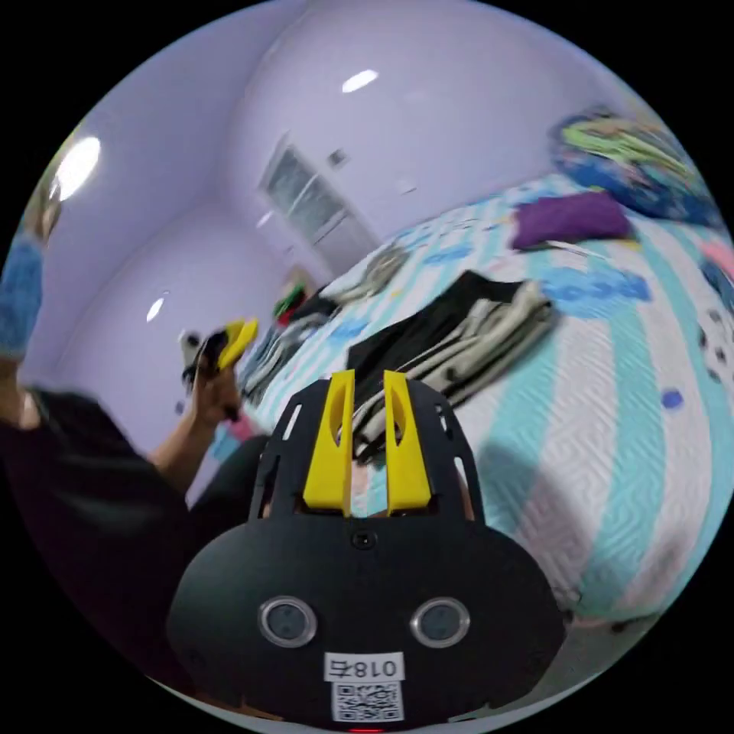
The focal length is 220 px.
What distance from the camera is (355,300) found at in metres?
0.96

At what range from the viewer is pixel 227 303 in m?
2.52

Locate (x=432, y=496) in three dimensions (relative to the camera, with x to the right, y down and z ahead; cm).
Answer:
(2.0, 4.0, 6.1)

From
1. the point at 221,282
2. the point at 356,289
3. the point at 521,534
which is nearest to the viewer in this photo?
the point at 521,534

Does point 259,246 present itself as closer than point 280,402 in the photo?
No

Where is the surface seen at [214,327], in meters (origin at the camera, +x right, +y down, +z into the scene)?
(-2.082, -0.618, 2.413)

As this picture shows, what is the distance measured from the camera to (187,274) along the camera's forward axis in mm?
2131

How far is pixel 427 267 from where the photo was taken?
71.7 cm

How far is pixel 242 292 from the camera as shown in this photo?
8.673 feet

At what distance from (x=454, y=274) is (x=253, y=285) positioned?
3.08 metres

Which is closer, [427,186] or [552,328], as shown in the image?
[552,328]

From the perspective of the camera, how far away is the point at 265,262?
2809 millimetres

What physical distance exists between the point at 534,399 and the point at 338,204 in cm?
222.7

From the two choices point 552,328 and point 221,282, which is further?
point 221,282

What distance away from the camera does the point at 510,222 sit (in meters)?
0.57

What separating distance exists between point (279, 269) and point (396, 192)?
2301 mm

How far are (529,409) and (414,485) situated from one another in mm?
213

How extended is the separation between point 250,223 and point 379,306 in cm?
312.0

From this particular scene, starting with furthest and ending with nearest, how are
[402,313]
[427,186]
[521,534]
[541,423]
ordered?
[427,186] > [402,313] > [541,423] > [521,534]

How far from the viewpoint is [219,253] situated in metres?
2.37

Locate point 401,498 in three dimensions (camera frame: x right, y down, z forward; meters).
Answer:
(0.010, 0.039, 0.061)

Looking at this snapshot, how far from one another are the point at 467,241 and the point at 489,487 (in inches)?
32.04

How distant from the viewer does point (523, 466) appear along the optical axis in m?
0.17
